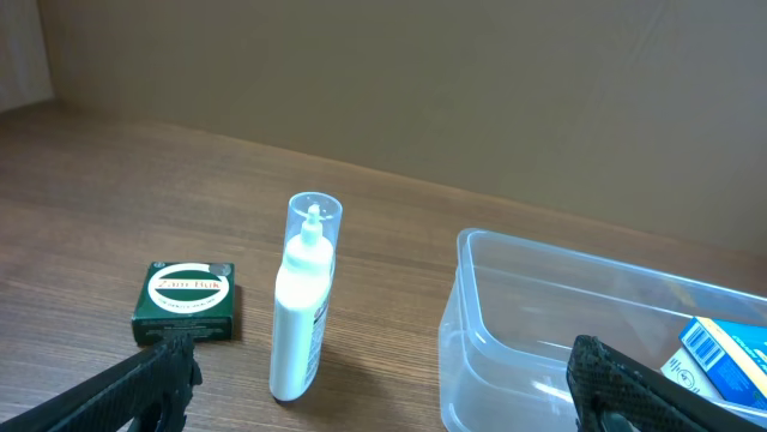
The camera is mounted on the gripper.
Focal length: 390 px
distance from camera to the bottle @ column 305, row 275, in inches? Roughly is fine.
Seen from the camera, the bottle @ column 305, row 275 lies at a depth of 8 in.

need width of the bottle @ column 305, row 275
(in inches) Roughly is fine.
In reality, the bottle @ column 305, row 275 is 1 in wide.

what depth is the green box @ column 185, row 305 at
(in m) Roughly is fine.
The green box @ column 185, row 305 has a depth from the camera of 0.28 m.

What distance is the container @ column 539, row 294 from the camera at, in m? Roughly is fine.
The container @ column 539, row 294 is at a depth of 0.33 m.

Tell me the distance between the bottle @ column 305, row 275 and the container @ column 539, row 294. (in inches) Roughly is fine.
The distance of the bottle @ column 305, row 275 from the container @ column 539, row 294 is about 8 in.

